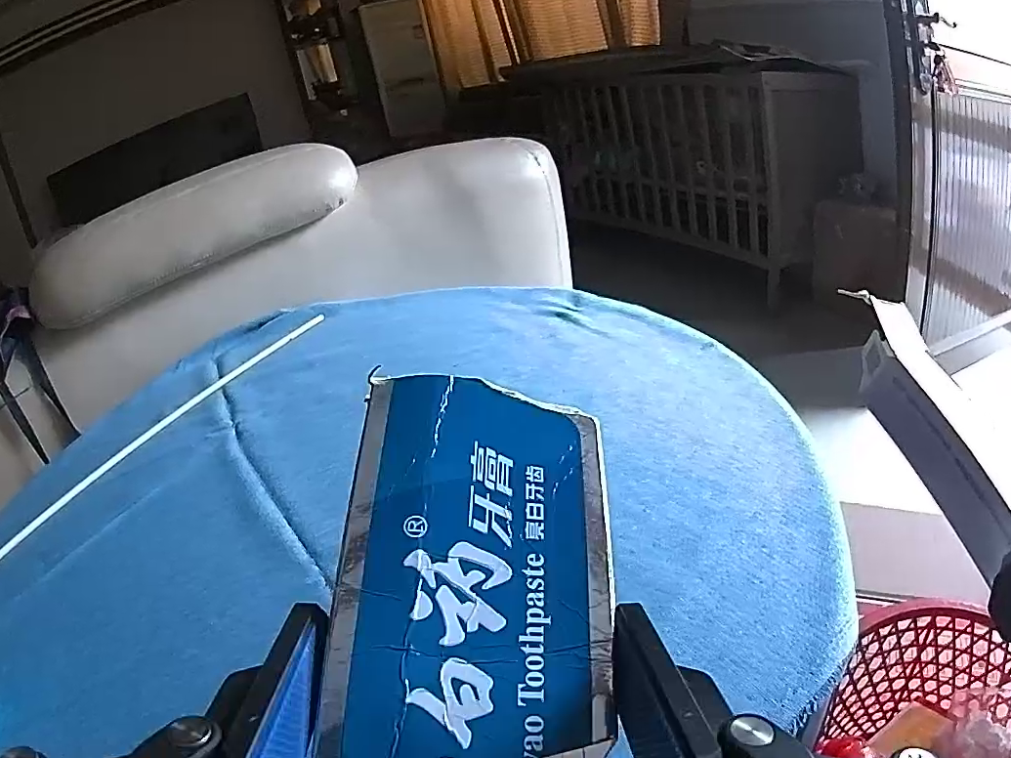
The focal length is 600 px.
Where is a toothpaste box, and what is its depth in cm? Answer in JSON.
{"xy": [471, 631], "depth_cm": 10.6}
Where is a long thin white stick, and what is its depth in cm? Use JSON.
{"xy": [297, 331], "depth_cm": 79.3}
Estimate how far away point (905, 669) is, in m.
0.325
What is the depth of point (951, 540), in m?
0.473
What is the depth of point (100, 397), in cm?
77.7
